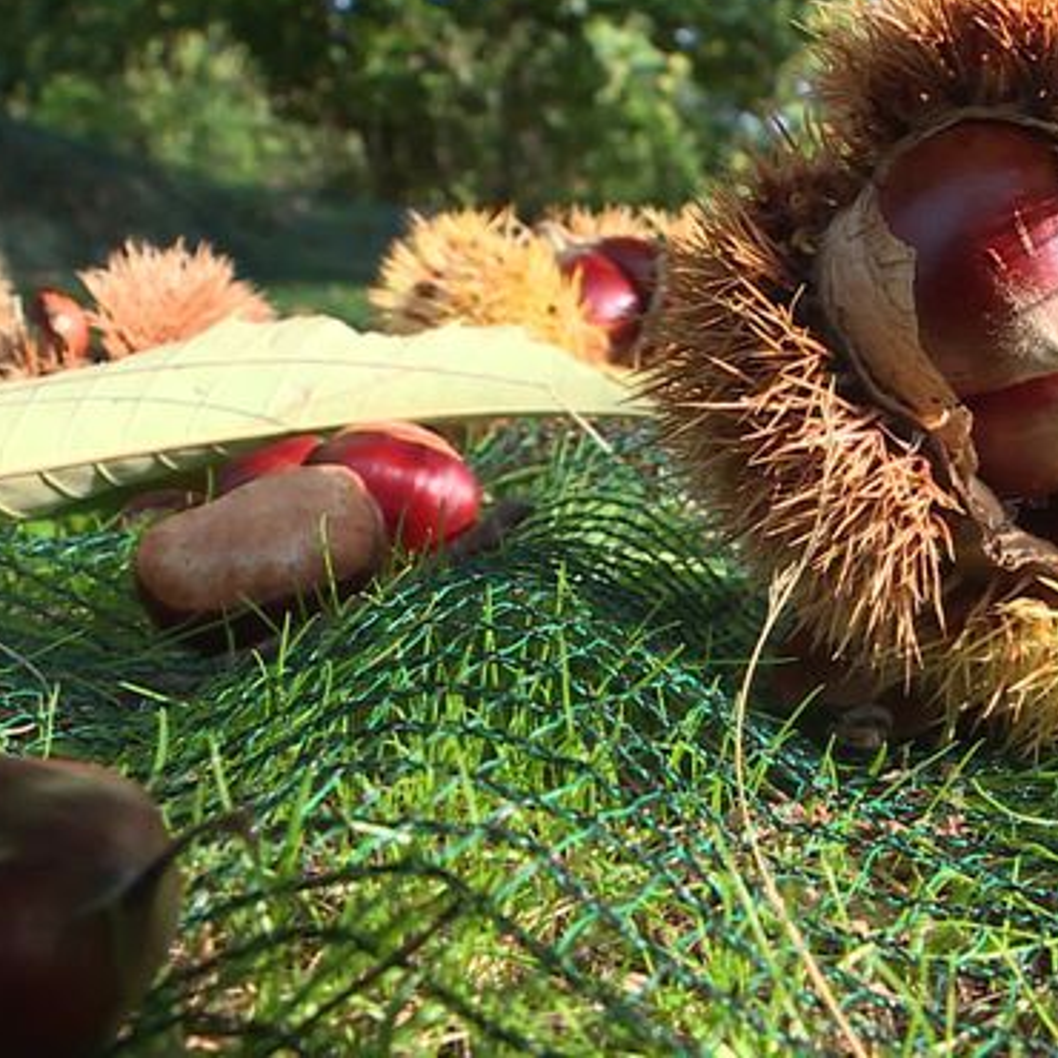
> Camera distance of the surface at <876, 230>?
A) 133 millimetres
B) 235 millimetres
B
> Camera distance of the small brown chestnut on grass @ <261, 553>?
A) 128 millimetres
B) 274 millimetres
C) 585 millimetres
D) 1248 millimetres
B
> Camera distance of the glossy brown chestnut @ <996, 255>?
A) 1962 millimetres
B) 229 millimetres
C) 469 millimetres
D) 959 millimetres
B
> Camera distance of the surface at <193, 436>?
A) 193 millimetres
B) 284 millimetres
B
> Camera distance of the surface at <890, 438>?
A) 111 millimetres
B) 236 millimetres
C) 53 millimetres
B
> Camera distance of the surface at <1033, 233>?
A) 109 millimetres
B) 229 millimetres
B
